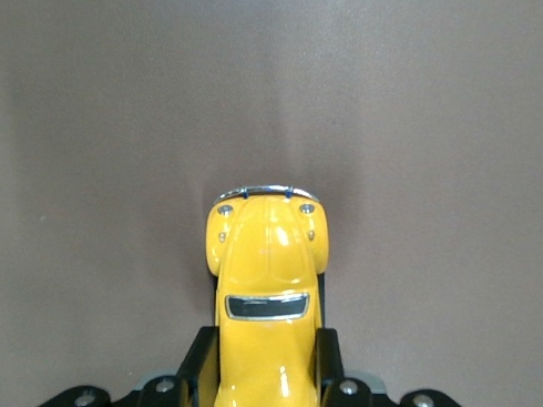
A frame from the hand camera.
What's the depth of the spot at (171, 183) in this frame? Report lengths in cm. 18.0 centimetres
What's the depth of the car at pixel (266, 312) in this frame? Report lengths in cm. 14.9 centimetres
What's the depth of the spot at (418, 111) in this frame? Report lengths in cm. 17.6 centimetres
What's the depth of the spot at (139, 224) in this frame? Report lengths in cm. 18.2 centimetres
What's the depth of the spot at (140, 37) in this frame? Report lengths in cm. 17.5 centimetres
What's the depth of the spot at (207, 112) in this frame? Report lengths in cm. 17.7 centimetres
